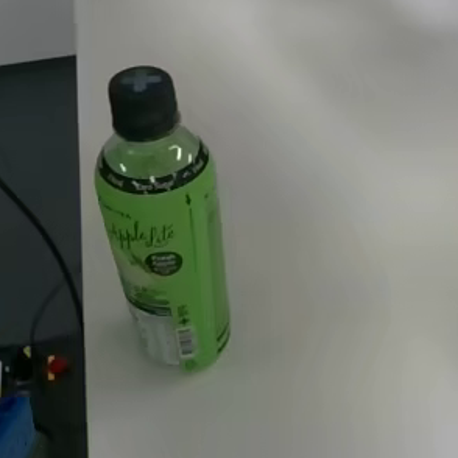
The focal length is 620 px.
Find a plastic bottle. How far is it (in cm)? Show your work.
Location: (156, 193)
Endpoints: (105, 225), (219, 212)
Size in the image = √((219 - 105)² + (225 - 212)²) = 115 px
Physical size ≈ 5.9 cm
Depth = focal length × physical size / size in the image = 620 × 5.9 / 115 = 31.8 cm
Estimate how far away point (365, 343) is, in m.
0.42
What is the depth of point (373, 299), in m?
0.45
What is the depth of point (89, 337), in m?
0.42
